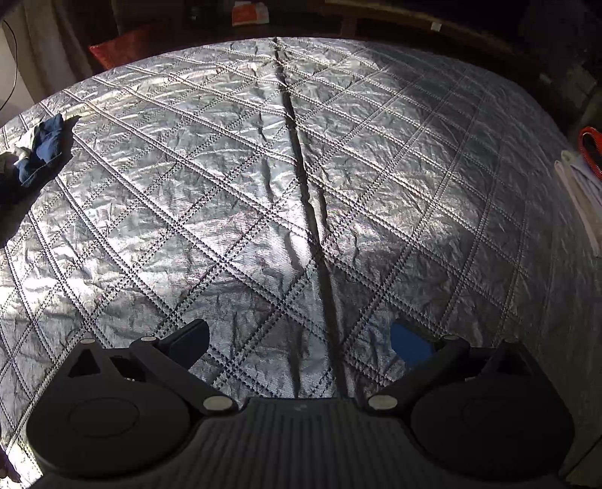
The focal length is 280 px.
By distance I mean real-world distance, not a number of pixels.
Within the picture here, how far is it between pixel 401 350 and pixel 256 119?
0.24 metres

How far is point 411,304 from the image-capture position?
179 millimetres

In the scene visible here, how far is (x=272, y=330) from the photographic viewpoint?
0.17 metres

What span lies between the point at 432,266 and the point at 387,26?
0.95m

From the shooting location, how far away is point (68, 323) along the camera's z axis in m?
0.15

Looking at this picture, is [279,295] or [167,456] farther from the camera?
[279,295]

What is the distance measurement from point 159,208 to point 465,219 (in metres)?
0.26

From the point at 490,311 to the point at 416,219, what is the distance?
3.82 inches

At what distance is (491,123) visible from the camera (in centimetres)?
30.4

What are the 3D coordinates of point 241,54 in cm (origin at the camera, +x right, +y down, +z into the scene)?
(-8.5, -29.3, 32.9)

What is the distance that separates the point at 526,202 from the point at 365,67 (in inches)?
11.06

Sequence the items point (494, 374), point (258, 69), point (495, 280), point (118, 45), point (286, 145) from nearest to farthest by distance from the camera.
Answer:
1. point (494, 374)
2. point (495, 280)
3. point (286, 145)
4. point (258, 69)
5. point (118, 45)

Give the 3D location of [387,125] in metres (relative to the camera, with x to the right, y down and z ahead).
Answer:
(0.093, -0.136, 0.265)

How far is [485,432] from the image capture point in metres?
0.04

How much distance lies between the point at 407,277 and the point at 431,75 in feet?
1.20

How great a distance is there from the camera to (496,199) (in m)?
0.23

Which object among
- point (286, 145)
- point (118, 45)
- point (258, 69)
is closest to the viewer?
point (286, 145)

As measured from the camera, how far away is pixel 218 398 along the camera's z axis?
63mm

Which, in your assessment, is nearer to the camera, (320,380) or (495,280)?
(320,380)

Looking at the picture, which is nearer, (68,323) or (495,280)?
(68,323)

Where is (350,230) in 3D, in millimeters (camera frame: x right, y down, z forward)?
(37, -17, 203)

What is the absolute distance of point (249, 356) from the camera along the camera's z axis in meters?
0.16

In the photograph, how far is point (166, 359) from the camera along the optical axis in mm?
80
